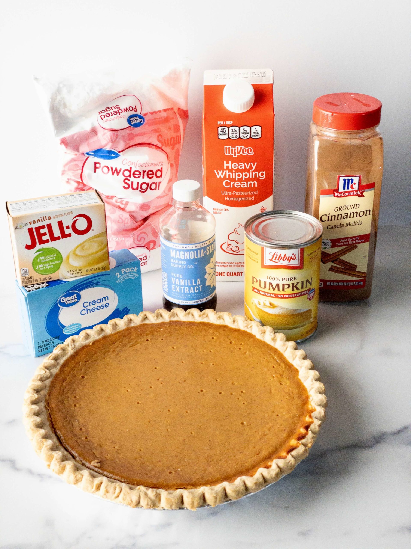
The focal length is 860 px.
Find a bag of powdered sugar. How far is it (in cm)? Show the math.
Location: (122, 148)
Endpoints: (106, 74), (150, 270)
Span in the image = sqrt((150 - 106)^2 + (270 - 74)^2) = 201 px
Real span ≈ 21.6 cm
Depth = focal length * real span / span in the image = 860 * 21.6 / 201 = 92.4 cm
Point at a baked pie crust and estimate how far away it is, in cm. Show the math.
Location: (166, 495)
Endpoints: (28, 427), (324, 412)
Span in the image = sqrt((324 - 28)^2 + (427 - 412)^2) = 296 px
Real span ≈ 25.1 cm
Depth = focal length * real span / span in the image = 860 * 25.1 / 296 = 72.9 cm
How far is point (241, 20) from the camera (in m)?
0.940
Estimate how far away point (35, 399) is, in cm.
76.9
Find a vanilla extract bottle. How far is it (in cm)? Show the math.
Location: (188, 251)
Endpoints: (185, 179), (190, 308)
Span in the image = sqrt((190 - 185)^2 + (308 - 179)^2) = 129 px
Real span ≈ 13.1 cm
Depth = focal length * real span / span in the image = 860 * 13.1 / 129 = 87.3 cm
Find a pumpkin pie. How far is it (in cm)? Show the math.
Location: (175, 408)
Endpoints: (26, 414), (324, 401)
Span in the image = sqrt((324 - 26)^2 + (414 - 401)^2) = 298 px
Real span ≈ 26.7 cm
Depth = focal length * real span / span in the image = 860 * 26.7 / 298 = 77.1 cm
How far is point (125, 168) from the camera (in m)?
0.931
